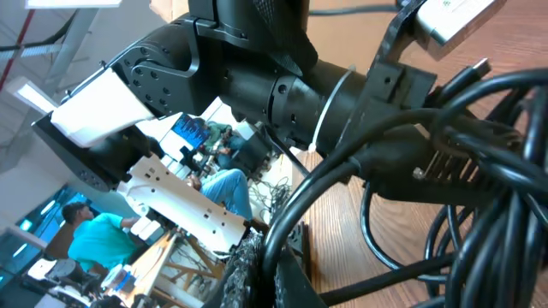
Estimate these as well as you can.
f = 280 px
Pixel column 104, row 29 appears at a camera distance of 343.1 cm.
The distance from the camera to pixel column 399, row 294 is 36.0 cm.
Looking through the camera, pixel column 79, row 145 is about 34.6 cm away.
Looking through the camera, pixel column 436, row 21 is about 14.0 cm away.
Comparing pixel column 59, row 186 with pixel column 330, row 228, the nearer to the camera is pixel column 330, row 228.
Looking through the camera, pixel column 16, row 225 is about 363.2 cm away.
